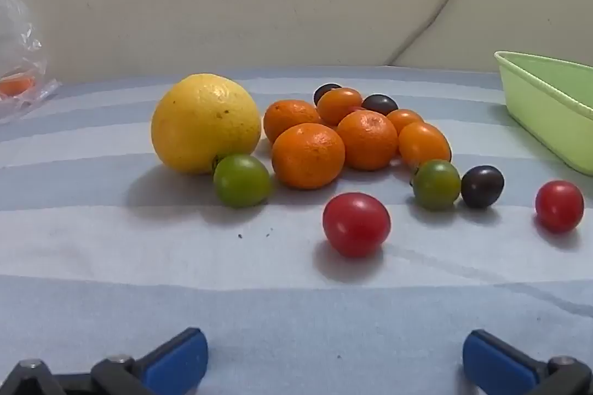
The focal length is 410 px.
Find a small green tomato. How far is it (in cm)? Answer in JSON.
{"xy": [241, 180], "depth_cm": 20.4}
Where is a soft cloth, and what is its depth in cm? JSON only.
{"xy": [56, 247], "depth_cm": 18.7}
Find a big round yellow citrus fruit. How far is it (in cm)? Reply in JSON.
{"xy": [206, 123], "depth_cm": 20.5}
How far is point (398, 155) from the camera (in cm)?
26.3
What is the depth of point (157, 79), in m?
0.41
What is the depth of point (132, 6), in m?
0.39
